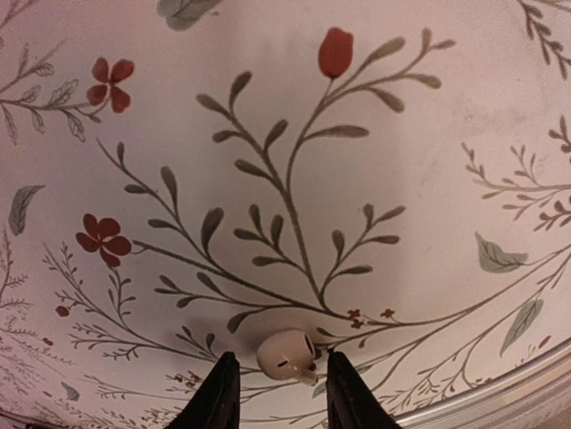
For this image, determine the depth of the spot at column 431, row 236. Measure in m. ~0.08 m
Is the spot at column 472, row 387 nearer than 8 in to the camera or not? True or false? true
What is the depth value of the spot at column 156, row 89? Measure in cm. ~6 cm
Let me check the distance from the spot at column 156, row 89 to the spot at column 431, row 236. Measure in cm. ~8 cm
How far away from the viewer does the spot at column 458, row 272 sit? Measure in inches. ~3 in
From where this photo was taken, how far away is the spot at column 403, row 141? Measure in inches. ~3 in
